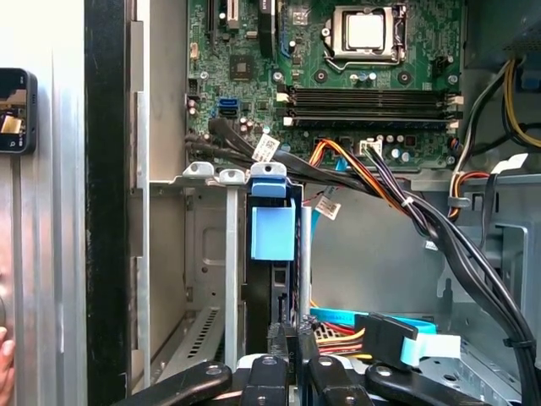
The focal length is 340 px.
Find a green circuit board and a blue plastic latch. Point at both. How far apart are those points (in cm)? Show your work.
Green circuit board: at (434, 20), depth ~ 29.6 cm
Blue plastic latch: at (273, 223), depth ~ 16.4 cm
Gap across the image ~ 22.7 cm
Depth gap = 29.6 - 16.4 = 13.2 cm
Straight-line distance = sqrt(gap across the image**2 + depth gap**2) = sqrt(22.7**2 + 13.2**2) = 26.3 cm
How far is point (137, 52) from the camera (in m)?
0.150
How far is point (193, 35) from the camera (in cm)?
29.7
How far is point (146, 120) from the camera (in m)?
0.153
